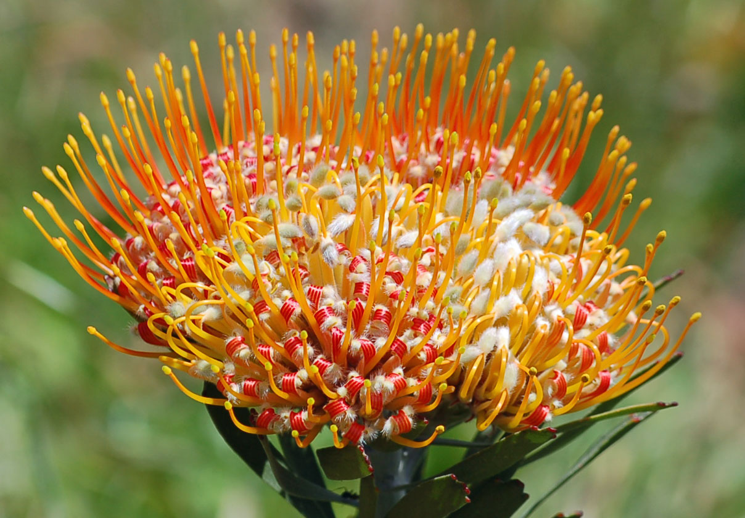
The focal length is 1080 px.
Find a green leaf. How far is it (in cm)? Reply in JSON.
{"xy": [595, 412], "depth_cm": 17.0}
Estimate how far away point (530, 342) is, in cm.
15.4
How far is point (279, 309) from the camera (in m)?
0.15
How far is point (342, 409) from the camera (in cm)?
14.6
